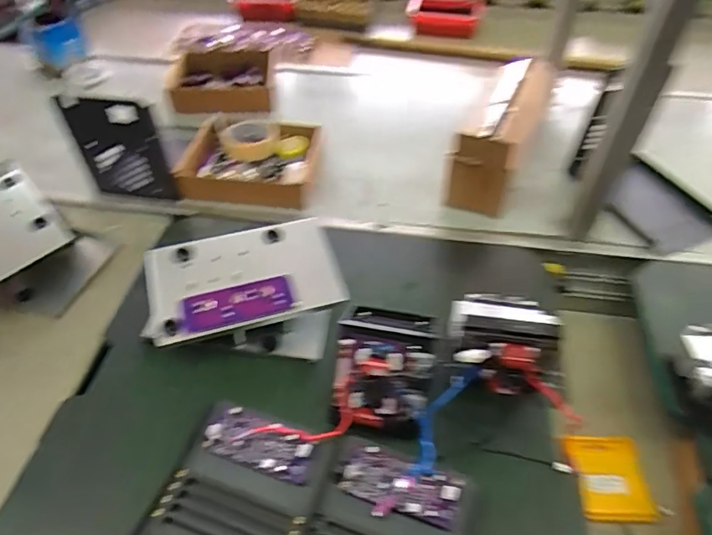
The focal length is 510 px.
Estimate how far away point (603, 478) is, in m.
0.614
